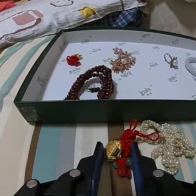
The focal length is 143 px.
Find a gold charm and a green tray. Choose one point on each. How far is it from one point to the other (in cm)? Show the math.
Gold charm: pixel (113, 150), depth ≈ 12.0 cm
Green tray: pixel (140, 112), depth ≈ 13.5 cm
Gap across the image ≈ 4.1 cm
Depth gap = 13.5 − 12.0 = 1.5 cm
Straight-line distance = √(gap across the image² + depth gap²) = √(4.1² + 1.5²) = 4.4 cm
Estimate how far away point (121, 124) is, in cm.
14.8
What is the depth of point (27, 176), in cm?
10.3
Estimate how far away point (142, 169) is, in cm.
8.3
